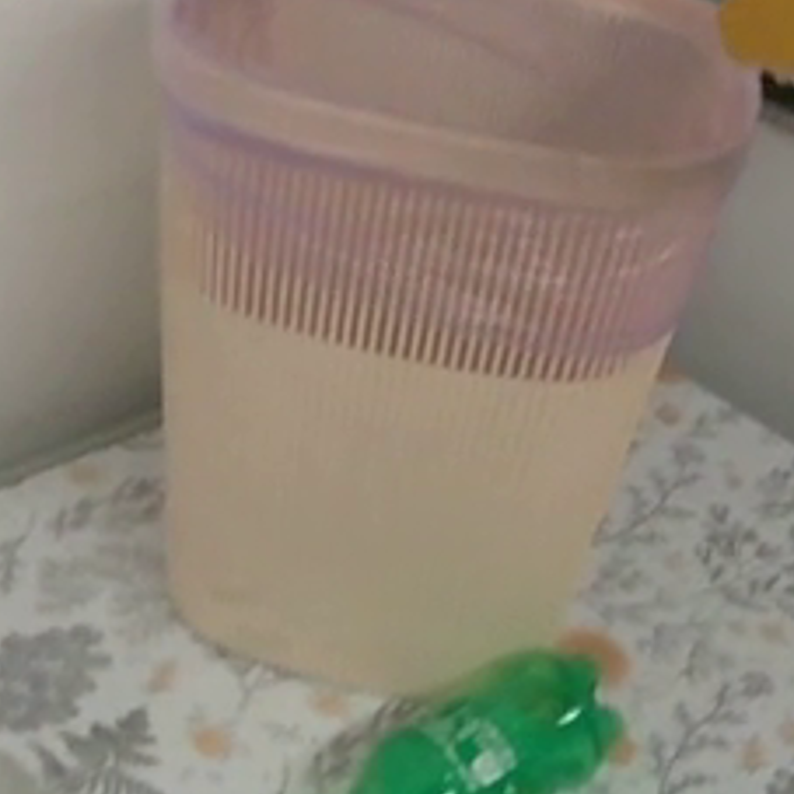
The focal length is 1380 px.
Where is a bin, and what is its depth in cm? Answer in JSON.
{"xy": [431, 299], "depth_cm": 50.8}
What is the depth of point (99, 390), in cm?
82.7
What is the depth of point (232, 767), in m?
0.601
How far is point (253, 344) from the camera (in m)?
0.558
